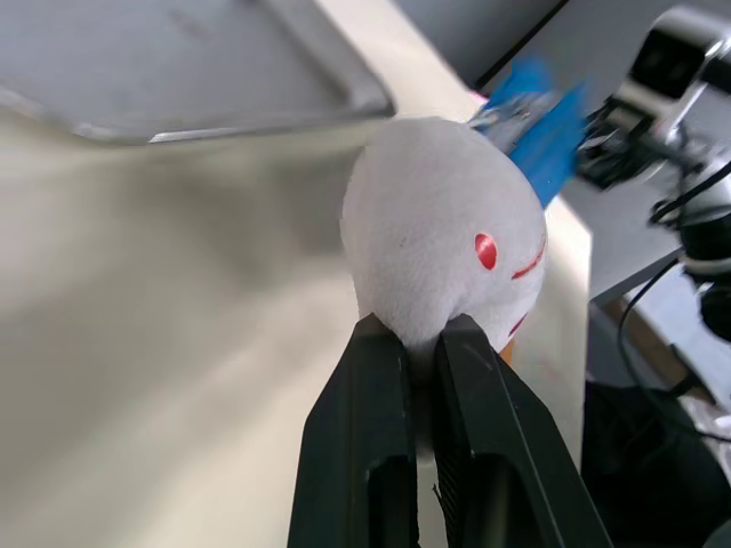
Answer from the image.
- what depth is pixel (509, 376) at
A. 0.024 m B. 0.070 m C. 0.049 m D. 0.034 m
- B.
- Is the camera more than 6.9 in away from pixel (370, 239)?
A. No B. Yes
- A.
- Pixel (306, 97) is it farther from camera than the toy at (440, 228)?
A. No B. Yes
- B.
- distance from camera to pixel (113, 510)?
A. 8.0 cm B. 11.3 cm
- B.
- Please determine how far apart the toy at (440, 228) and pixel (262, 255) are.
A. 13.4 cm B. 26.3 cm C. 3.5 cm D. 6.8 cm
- A.
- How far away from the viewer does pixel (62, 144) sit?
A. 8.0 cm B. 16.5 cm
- B.
